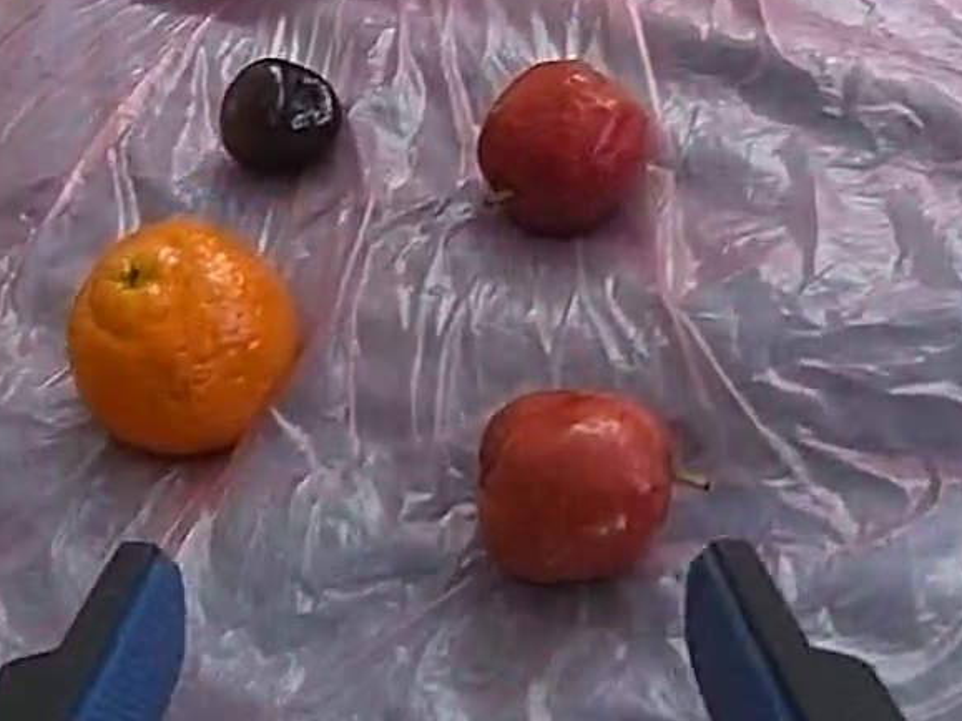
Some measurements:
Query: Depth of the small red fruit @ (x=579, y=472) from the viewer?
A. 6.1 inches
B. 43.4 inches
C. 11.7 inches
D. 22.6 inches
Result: A.
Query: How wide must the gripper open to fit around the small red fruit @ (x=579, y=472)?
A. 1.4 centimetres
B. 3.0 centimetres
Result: B.
